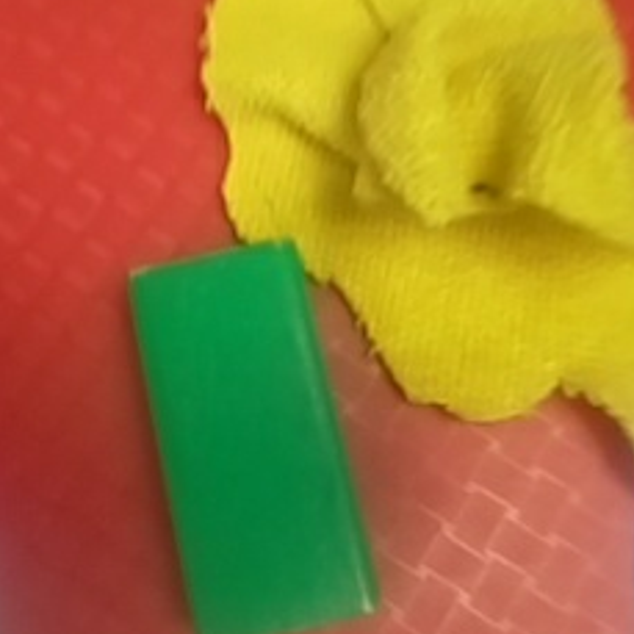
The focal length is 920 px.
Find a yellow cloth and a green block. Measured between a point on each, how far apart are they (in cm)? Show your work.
Yellow cloth: pixel (413, 76), depth ≈ 14.1 cm
Green block: pixel (272, 541), depth ≈ 14.0 cm
Offset in the image plane ≈ 7.5 cm
Depth offset = 14.1 - 14.0 = 0.1 cm
Straight-line distance = sqrt(offset in the image plane^2 + depth offset^2) = sqrt(7.5^2 + 0.1^2) = 7.5 cm
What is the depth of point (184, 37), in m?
0.176
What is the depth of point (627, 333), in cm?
15.7
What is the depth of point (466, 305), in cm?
15.9
